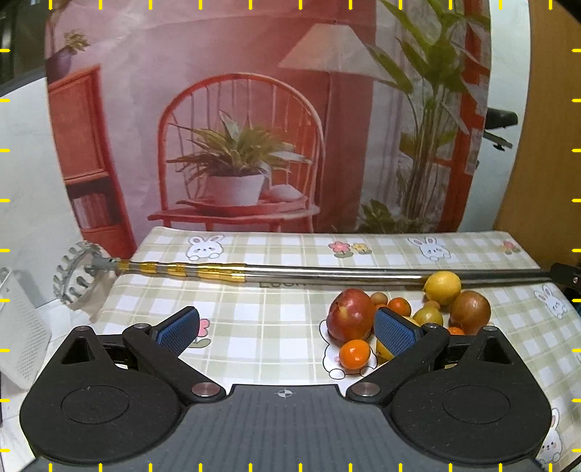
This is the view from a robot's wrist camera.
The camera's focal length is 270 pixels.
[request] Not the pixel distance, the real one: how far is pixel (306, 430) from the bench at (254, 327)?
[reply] 31.8 cm
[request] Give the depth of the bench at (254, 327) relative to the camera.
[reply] 35.3 cm
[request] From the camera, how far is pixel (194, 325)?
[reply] 12.7 cm
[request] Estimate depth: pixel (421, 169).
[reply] 66.2 cm
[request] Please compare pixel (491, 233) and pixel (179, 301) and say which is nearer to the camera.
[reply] pixel (179, 301)
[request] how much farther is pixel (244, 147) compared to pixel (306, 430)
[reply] 55.7 cm
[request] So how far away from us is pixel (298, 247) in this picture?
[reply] 51.1 cm
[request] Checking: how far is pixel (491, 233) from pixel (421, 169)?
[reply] 26.5 cm
